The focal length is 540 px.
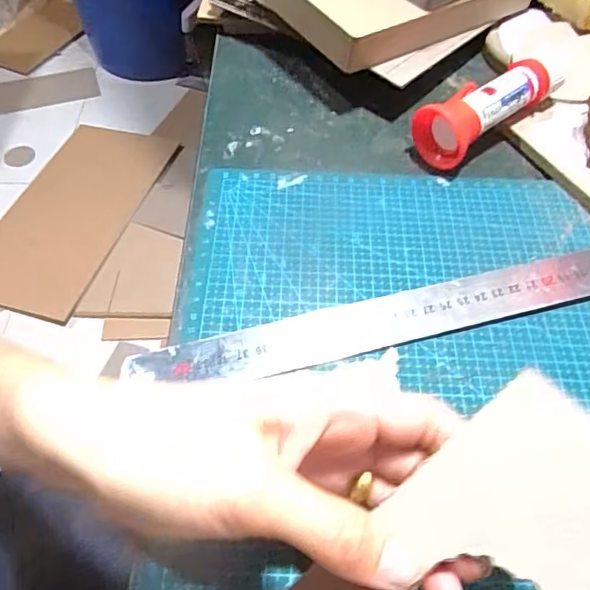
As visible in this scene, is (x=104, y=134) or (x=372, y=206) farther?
(x=104, y=134)

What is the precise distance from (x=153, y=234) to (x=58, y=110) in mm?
582

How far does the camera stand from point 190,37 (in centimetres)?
150.6

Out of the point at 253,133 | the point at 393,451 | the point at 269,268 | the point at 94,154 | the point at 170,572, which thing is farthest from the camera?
the point at 94,154

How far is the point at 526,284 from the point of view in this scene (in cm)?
28.7

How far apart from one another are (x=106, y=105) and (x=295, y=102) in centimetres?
142.0

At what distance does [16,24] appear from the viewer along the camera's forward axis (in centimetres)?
180.8

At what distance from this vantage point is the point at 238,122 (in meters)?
0.369

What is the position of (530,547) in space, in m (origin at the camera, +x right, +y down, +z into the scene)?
(0.068, 0.073, 0.155)

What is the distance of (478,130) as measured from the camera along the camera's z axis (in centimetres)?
33.4

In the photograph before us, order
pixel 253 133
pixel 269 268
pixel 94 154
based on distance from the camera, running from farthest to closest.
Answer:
pixel 94 154, pixel 253 133, pixel 269 268

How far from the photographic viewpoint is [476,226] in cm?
31.9

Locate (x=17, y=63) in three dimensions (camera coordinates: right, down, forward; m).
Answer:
(-0.897, -0.749, 1.735)

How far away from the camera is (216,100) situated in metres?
0.382

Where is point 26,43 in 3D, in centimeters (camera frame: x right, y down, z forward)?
(-88.4, -82.7, 176.3)

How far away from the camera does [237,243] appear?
30.7 centimetres

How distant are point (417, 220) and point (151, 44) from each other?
1.514 meters

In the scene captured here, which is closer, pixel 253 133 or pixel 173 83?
pixel 253 133

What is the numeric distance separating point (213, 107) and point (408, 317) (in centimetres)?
20.8

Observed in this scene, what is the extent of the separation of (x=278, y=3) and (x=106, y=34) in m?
1.465

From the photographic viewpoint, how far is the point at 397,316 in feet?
0.919

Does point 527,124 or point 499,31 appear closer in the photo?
point 527,124

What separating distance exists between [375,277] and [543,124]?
0.177 m
